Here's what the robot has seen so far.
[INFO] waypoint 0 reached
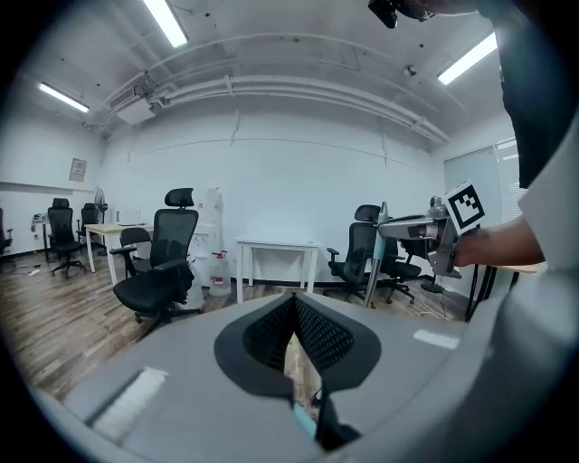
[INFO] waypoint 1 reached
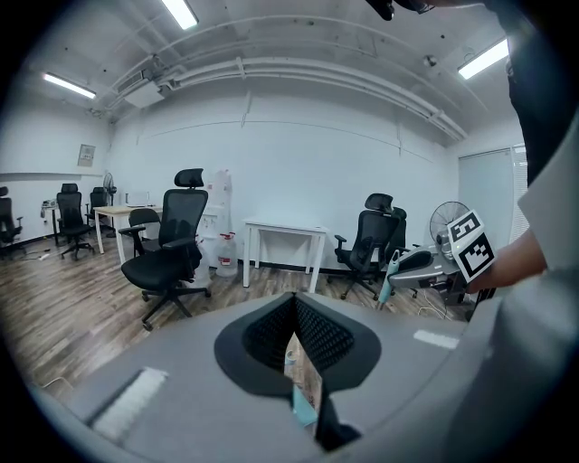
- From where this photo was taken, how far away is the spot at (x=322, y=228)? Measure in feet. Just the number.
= 4.4
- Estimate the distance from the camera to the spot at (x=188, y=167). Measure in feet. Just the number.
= 5.5
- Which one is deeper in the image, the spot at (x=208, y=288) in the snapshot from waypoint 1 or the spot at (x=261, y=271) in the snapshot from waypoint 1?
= spot at (x=261, y=271) in the snapshot from waypoint 1
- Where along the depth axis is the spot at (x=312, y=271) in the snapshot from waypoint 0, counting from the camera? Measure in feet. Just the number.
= 4.3
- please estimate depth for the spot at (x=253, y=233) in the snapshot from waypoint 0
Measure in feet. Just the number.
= 5.6
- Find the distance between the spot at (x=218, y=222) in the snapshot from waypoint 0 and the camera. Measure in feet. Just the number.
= 5.6
